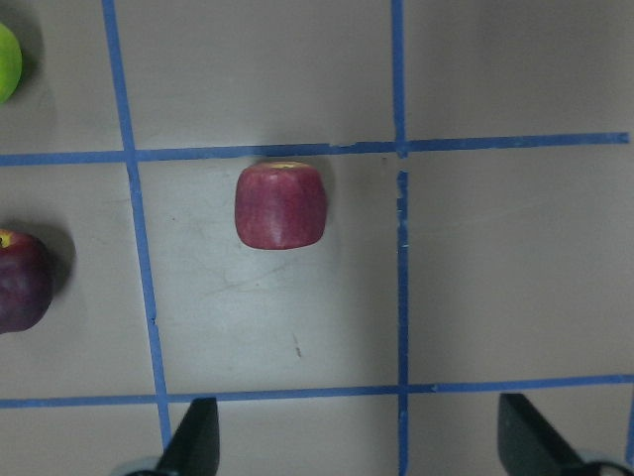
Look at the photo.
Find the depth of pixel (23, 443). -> 468 millimeters
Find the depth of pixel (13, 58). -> 354 millimeters
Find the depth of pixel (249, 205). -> 355 millimeters
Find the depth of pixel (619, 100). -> 400 millimeters
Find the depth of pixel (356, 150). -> 407 millimeters
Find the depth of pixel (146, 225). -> 420 millimeters
